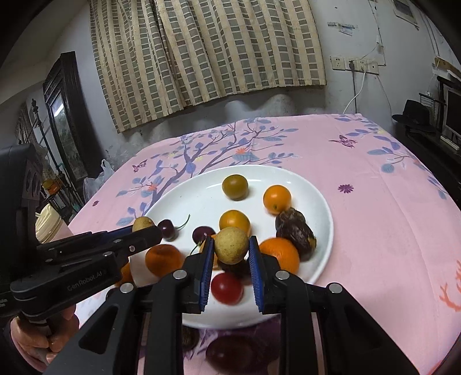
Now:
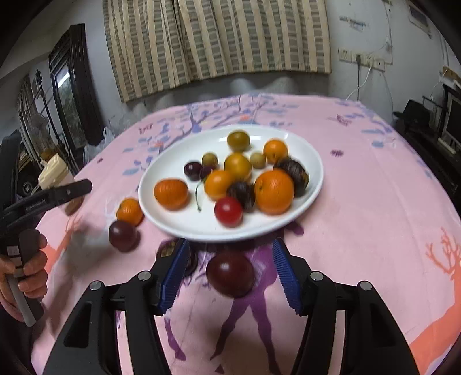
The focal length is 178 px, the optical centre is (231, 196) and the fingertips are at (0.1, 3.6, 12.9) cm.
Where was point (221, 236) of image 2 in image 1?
[218, 325]
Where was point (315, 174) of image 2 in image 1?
[324, 229]
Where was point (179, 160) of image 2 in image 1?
[172, 211]
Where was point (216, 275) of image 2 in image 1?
[216, 362]
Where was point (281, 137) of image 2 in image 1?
[283, 181]
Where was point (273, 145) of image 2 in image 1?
[274, 194]
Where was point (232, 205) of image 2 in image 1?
[230, 284]
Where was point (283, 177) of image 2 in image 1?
[287, 247]
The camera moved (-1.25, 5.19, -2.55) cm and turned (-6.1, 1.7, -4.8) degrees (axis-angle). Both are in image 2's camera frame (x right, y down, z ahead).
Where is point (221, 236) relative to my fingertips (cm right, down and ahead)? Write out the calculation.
Match in image 1: (218, 325)
Lens distortion: too large to triangulate
Depth ≈ 14.7 cm
Right of the camera = (x - centre x) × depth / focal length = (221 - 231) × 14.7 / 178 = -0.8 cm
Down from the camera = (y - centre y) × depth / focal length = (236 - 196) × 14.7 / 178 = 3.3 cm
From the fingertips = (right, down, depth) - fingertips = (-0.8, 3.3, 14.7) - (0.1, 3.6, 12.9) = (-0.9, -0.3, 1.8) cm
Is that point where the fingertips would close? no
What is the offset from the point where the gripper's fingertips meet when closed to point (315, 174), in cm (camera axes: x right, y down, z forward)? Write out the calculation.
Match in image 1: (324, 229)
Lens distortion: too large to triangulate
Depth ≈ 20.1 cm
Right of the camera ≈ 10.3 cm
Down from the camera ≈ -2.7 cm
From the fingertips = (right, down, depth) - fingertips = (10.3, -2.7, 20.1) - (0.1, 3.6, 12.9) = (10.2, -6.3, 7.2) cm
Is that point where the fingertips would close? no
